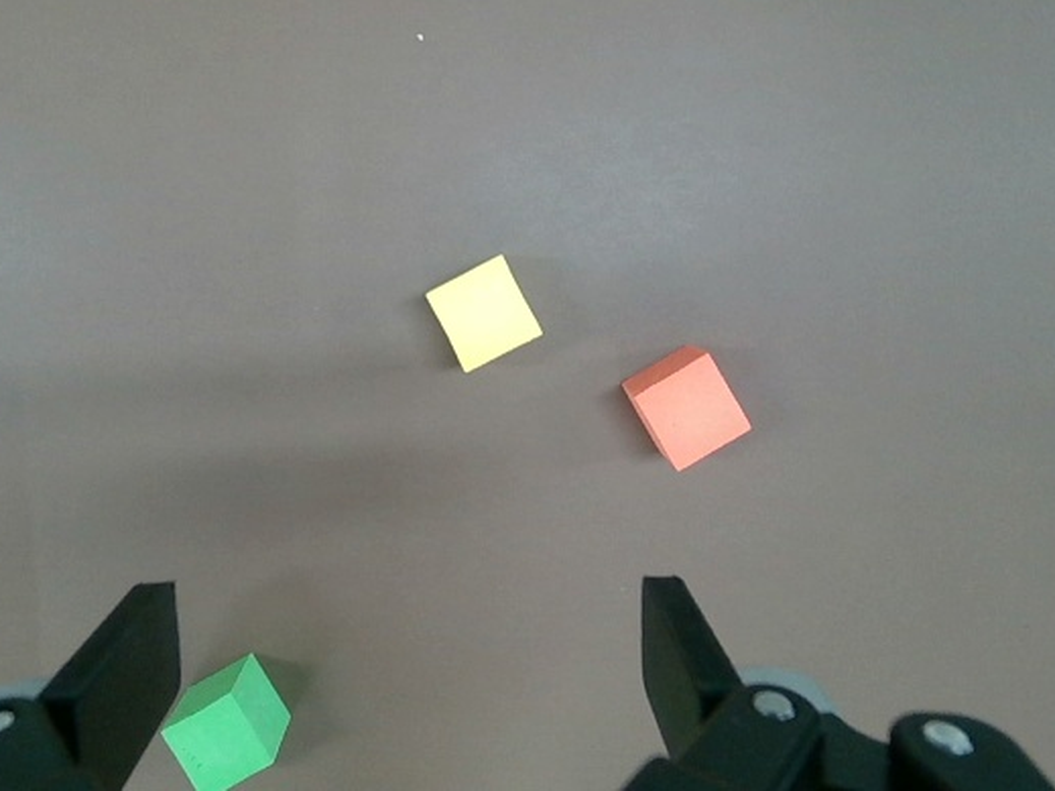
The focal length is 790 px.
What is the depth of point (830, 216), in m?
0.597
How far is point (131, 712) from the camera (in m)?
0.127
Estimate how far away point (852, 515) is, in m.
0.608
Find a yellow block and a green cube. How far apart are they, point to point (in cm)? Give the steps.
Yellow block: at (486, 318), depth ≈ 54.3 cm
Green cube: at (224, 731), depth ≈ 56.2 cm
Difference in the image plane ≈ 35.2 cm
Depth difference = 56.2 − 54.3 = 1.9 cm
Distance = √(difference in the image plane² + depth difference²) = √(35.2² + 1.9²) = 35.3 cm
